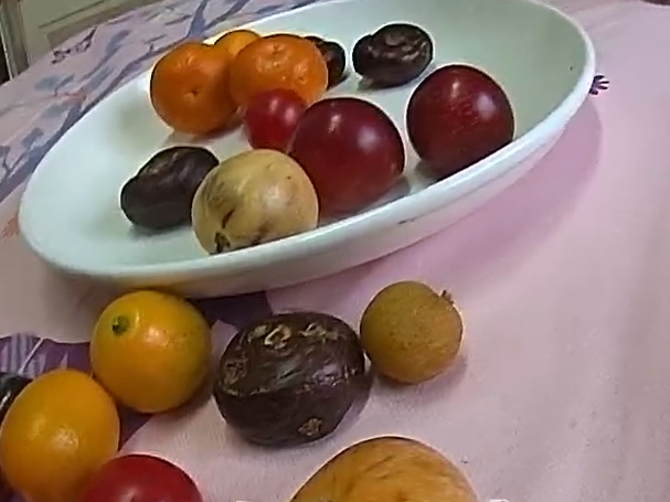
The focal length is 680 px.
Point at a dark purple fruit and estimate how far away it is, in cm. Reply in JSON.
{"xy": [291, 372], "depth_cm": 17.2}
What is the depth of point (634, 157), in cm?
23.4
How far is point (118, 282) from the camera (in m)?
0.199
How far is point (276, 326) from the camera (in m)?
0.185
